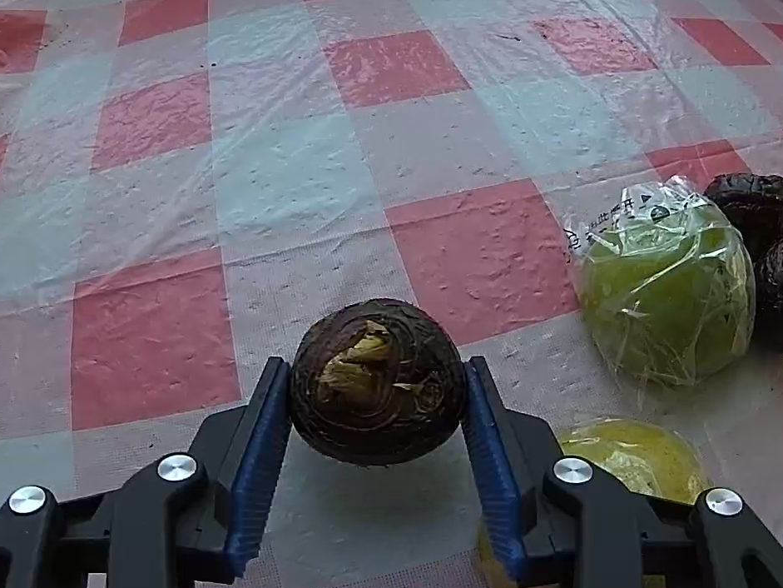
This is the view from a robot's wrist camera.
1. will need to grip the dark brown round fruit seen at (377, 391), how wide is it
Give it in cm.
4.0
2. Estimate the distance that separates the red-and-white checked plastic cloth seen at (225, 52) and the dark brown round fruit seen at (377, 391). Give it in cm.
20.5
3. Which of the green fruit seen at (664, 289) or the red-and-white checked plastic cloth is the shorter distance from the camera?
green fruit
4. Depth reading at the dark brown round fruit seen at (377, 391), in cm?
10.5
